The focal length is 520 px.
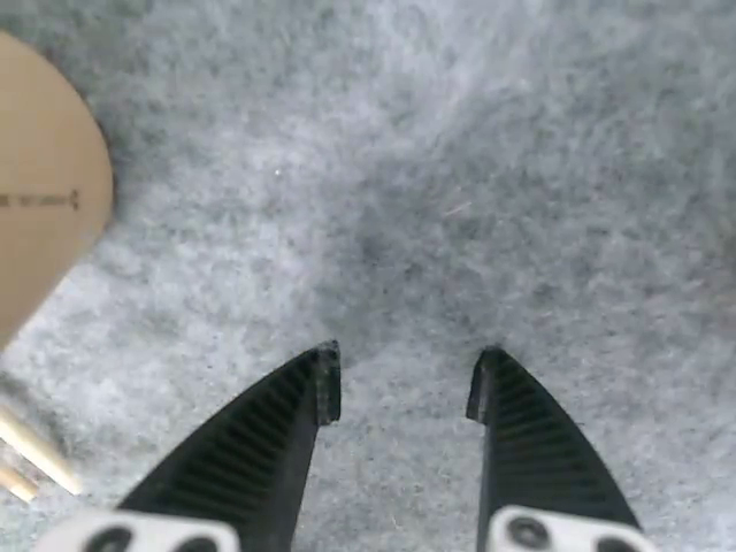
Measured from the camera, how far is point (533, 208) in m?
0.105

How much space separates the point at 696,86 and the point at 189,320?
113 millimetres

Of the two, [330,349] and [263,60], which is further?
[330,349]

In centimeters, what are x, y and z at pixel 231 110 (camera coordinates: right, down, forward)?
(-2.8, -3.2, 9.9)

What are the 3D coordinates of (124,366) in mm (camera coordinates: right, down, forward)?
(-62, 22, 126)

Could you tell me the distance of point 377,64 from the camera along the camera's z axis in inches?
3.73

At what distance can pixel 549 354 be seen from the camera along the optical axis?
4.73 inches

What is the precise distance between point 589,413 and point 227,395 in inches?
3.52

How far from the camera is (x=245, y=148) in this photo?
0.335ft

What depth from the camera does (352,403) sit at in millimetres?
129

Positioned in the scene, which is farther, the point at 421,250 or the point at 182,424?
the point at 182,424

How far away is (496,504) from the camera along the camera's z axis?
0.081m

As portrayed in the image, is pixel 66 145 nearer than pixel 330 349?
Yes

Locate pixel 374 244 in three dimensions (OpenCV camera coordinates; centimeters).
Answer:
(-0.1, -0.7, 10.9)

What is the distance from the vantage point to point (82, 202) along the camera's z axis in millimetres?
96

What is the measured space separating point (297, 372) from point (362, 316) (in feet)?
0.062

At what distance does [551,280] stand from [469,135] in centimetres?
3.6

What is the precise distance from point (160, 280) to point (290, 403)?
4.1 cm

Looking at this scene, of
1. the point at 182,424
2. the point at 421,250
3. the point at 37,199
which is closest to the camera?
the point at 37,199

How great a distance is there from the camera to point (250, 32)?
9.3 cm

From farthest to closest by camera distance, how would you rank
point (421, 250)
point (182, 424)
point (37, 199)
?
point (182, 424)
point (421, 250)
point (37, 199)

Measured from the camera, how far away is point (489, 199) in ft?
0.341

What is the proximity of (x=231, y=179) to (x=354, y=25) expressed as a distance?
38 millimetres
